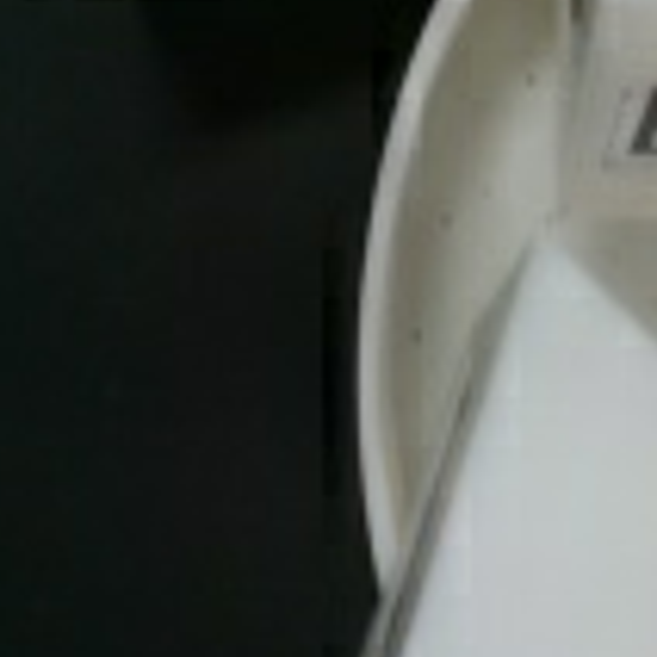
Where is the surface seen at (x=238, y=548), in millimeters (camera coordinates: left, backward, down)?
(16, -185, 23)

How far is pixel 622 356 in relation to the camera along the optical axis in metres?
0.080

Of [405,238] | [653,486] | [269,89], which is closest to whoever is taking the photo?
[653,486]

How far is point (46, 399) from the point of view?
188 millimetres

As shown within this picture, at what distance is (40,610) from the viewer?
0.631 ft

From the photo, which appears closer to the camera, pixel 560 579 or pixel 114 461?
pixel 560 579

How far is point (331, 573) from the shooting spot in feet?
0.601

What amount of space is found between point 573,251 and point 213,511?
0.071 m

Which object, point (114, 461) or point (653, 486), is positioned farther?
point (114, 461)

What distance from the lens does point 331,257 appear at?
178 millimetres

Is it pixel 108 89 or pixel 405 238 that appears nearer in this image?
pixel 405 238

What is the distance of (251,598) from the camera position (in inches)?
7.32

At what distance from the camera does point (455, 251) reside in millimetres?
165

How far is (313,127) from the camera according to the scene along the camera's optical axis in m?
0.176

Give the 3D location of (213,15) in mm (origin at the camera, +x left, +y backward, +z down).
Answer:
(20, -178, -31)

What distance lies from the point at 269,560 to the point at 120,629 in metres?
0.029

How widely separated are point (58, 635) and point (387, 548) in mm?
73

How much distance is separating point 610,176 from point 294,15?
0.065m

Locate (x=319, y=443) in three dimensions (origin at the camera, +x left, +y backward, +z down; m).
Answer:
(0.002, -0.181, 0.012)

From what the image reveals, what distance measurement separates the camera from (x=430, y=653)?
8.5 centimetres

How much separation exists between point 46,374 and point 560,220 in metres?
0.094

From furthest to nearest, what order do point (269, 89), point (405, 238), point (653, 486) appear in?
point (269, 89), point (405, 238), point (653, 486)
